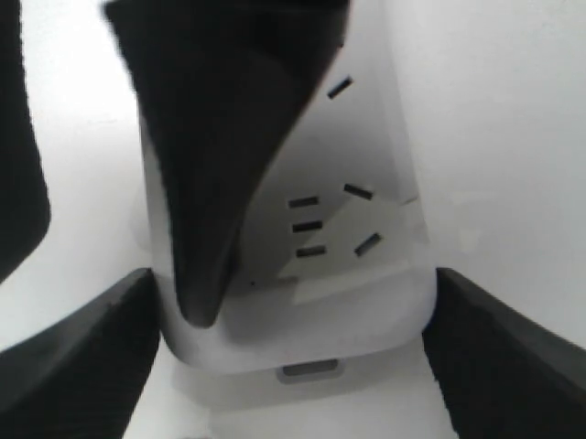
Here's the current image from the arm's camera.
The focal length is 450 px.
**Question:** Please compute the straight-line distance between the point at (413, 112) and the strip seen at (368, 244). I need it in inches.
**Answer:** 2.4 in

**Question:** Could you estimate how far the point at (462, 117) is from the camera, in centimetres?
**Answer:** 14.9 cm

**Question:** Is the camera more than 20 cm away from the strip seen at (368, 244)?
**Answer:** no

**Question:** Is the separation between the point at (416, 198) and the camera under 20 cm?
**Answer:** yes

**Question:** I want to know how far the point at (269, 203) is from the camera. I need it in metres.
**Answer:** 0.111 m

